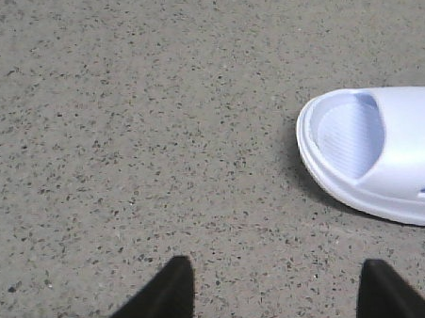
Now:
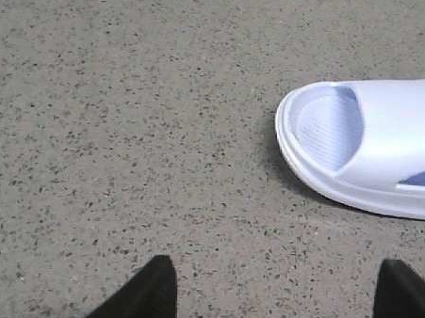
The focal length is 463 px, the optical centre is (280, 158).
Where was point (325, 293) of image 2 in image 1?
[347, 302]
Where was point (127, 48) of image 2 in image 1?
[150, 58]
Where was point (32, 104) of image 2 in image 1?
[59, 114]
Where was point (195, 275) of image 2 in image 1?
[218, 283]
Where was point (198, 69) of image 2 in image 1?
[219, 77]
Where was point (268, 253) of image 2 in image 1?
[289, 262]
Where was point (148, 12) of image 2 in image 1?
[170, 22]
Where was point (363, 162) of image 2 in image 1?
[384, 170]
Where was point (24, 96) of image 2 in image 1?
[52, 106]
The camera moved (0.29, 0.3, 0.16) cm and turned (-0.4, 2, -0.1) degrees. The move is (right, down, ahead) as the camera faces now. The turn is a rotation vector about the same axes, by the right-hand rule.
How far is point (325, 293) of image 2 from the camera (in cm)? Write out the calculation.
In image 1: (347, 302)
Lens distortion: small
Corrected for the turn = (347, 302) rotated by (0.4, -2, 0.1) degrees = (330, 298)
Disparity in x = 330 - 325 = 5 px, too small to triangulate
Depth ≈ 25.0 cm
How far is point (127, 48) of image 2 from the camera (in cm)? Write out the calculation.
In image 1: (150, 58)
Lens distortion: small
Corrected for the turn = (150, 58) rotated by (0.4, -2, 0.1) degrees = (132, 53)
Disparity in x = 132 - 127 = 5 px, too small to triangulate
Depth ≈ 32.0 cm
